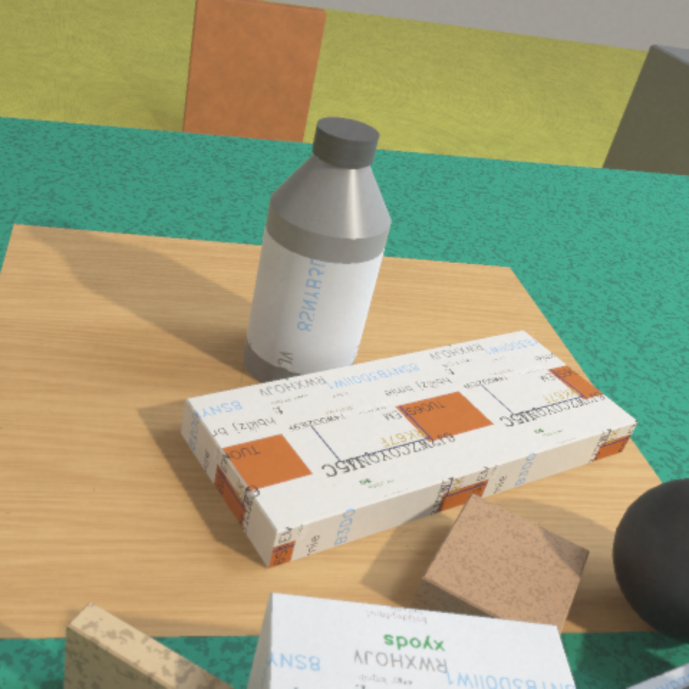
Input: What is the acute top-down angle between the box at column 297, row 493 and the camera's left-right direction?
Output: 33°
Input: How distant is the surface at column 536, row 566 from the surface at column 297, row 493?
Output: 4.0in
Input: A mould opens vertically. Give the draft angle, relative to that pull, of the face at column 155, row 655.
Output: 90°
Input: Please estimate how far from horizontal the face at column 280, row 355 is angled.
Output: 90°
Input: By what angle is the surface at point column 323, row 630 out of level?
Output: 0°
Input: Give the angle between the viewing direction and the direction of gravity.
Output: 58°
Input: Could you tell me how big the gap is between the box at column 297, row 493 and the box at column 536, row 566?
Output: 0.3in
